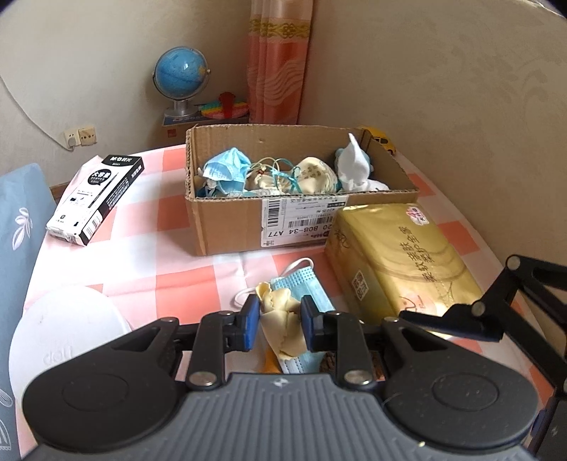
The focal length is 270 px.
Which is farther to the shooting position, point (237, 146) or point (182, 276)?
point (237, 146)

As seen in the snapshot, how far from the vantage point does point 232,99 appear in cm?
100.5

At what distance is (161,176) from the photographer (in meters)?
0.325

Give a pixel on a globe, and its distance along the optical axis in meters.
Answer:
(181, 80), 0.776 meters

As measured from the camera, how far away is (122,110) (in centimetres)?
91.6

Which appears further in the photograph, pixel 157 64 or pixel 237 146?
pixel 157 64

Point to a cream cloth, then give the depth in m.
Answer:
[282,321], 0.146 m

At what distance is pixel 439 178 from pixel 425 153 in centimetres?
5.4

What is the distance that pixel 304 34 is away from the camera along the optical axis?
0.621 meters

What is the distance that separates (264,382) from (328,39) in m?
0.783

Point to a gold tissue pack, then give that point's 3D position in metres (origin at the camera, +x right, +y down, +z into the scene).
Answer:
[400,262], at (0.088, 0.018, 0.178)

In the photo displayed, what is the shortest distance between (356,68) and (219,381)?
64.9 cm

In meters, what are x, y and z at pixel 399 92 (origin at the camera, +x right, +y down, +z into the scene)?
(0.227, -0.277, 0.409)

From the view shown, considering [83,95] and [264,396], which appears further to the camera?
[83,95]

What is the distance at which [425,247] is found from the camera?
0.192m

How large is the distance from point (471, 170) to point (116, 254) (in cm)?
47.7

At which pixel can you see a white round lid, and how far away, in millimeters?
(64, 333), 107 millimeters

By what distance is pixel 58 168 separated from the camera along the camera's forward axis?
942mm

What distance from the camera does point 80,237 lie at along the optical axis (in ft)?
0.731

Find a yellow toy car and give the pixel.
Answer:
[379,137]

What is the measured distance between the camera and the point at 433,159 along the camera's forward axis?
382 mm

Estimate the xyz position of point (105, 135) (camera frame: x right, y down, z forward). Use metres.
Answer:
(-0.810, -0.478, 0.959)

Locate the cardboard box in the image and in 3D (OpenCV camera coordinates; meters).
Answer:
(227,220), at (-0.043, -0.014, 0.209)
